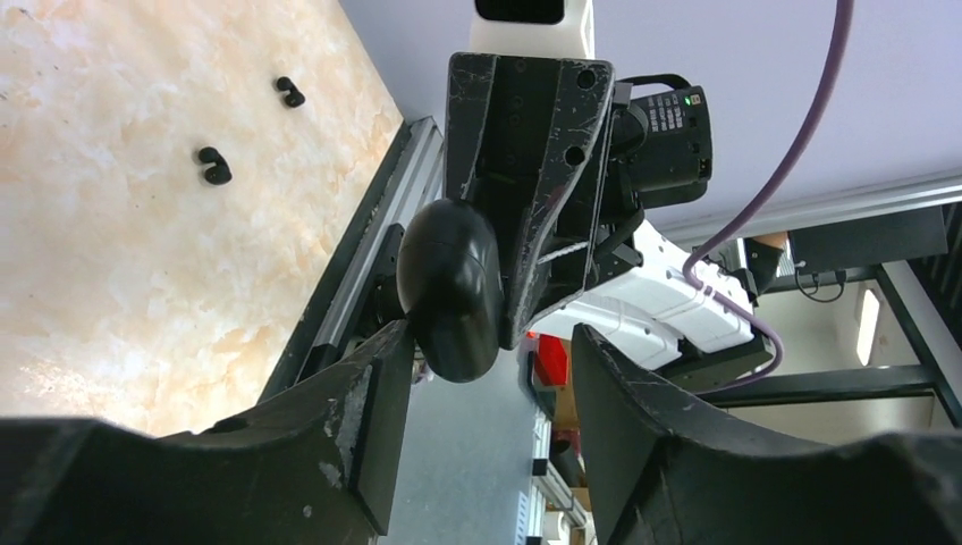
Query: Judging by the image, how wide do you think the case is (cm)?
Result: 3.1 cm.
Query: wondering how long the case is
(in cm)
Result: 5.8 cm.
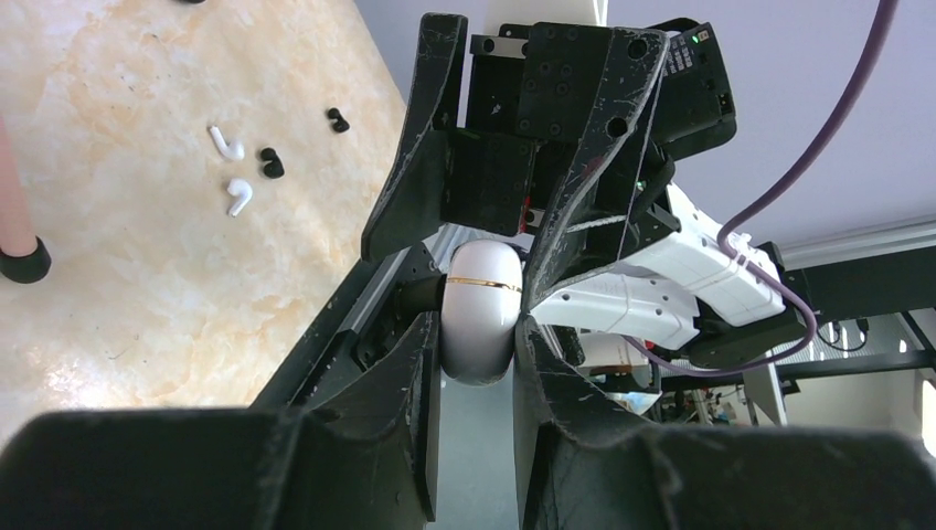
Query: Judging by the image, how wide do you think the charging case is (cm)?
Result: 2.1 cm.
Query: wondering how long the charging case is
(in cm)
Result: 4.1 cm.
